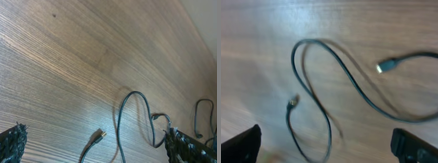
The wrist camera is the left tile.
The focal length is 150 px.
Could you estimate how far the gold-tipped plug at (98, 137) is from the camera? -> 32.4 centimeters
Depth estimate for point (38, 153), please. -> 24.8 centimeters
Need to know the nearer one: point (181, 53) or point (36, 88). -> point (36, 88)
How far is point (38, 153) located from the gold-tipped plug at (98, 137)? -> 12.7 centimeters
